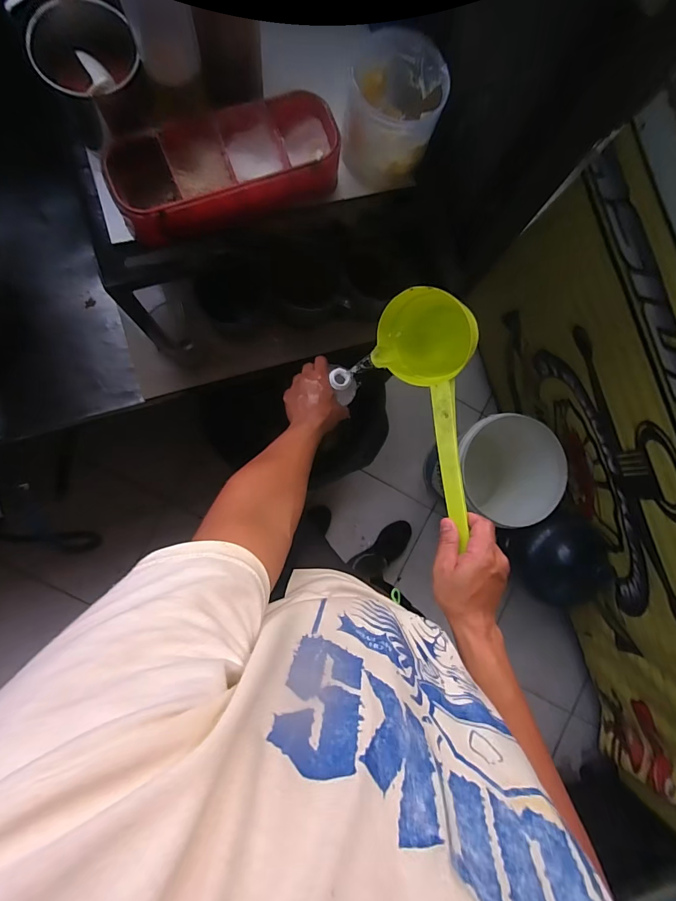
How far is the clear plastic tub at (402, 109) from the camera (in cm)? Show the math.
Endpoints: (406, 28), (382, 190)
Real size ≈ 22.5 cm
Apparent size = √((406 − 382)² + (190 − 28)²) = 164 px
Focal length ≈ 400 px
Depth = focal length × real size ÷ apparent size = 400 × 22.5 ÷ 164 = 54.9 cm
